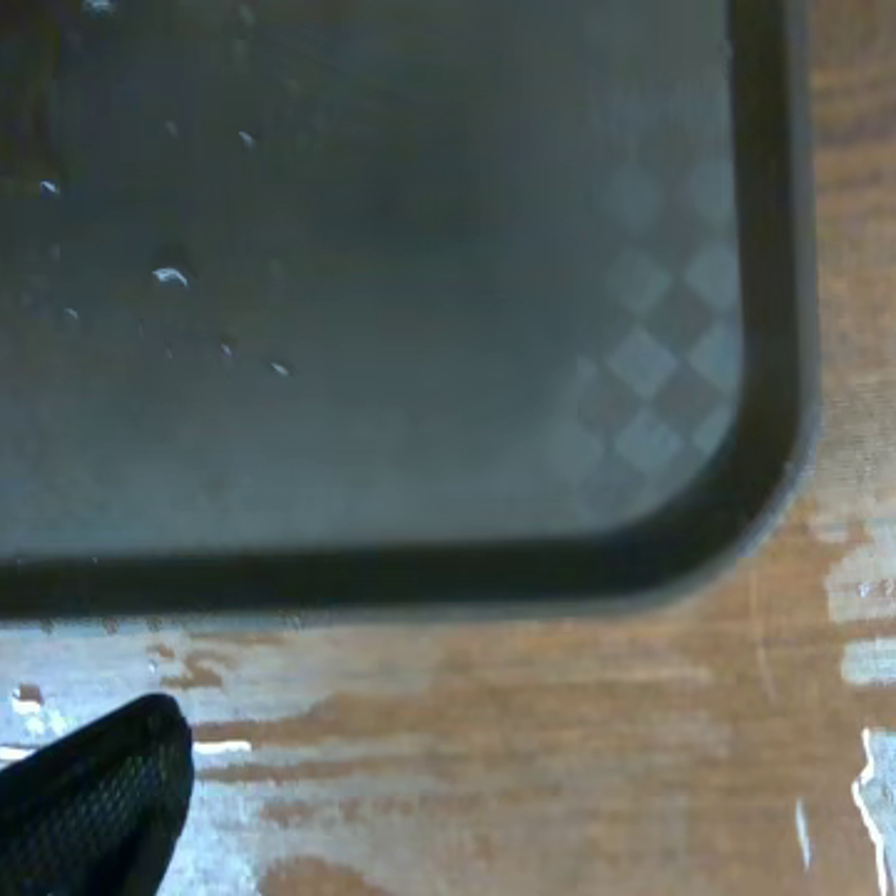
Q1. Figure out whether the black tray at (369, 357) lies left or right of the hand. Answer in a sentence.
A1. Pretty sure it's left.

Q2. Do the fingers need to come up or go down in the wrist cam's view to aim at the black tray? Tell me briefly.
A2. Up, in the image.

Q3. Determine if the end effector, advanced 4 centimetres along its pointing direction, would still be short of the black tray. Write 1 for yes and 0 for no.
A3. 1

